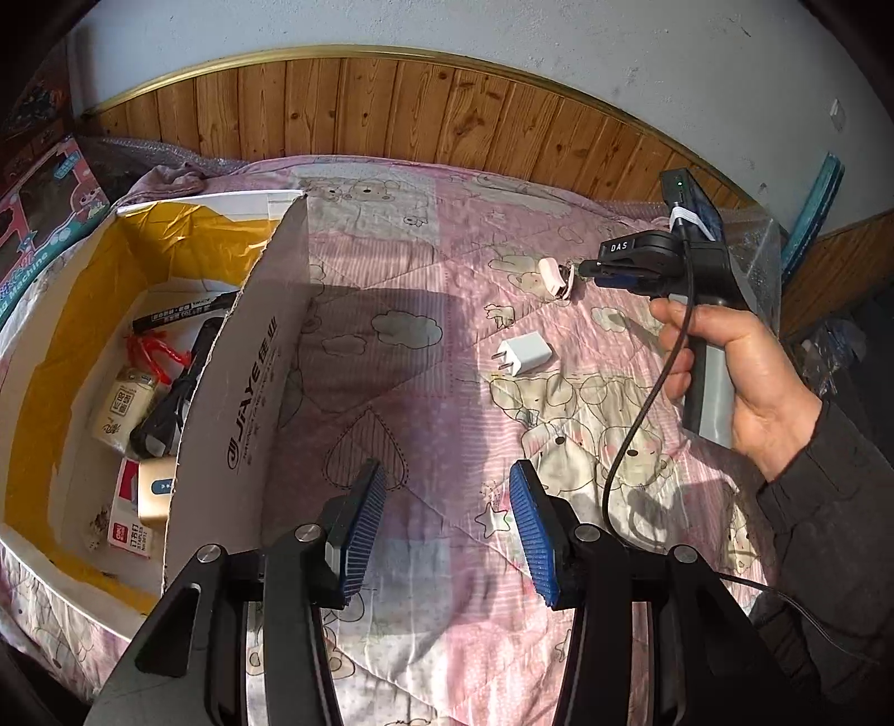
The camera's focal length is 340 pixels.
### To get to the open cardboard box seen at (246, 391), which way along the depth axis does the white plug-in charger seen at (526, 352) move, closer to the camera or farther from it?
closer

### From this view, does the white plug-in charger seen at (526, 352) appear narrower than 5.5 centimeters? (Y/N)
Y.

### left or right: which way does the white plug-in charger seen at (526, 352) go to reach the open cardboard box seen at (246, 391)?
left

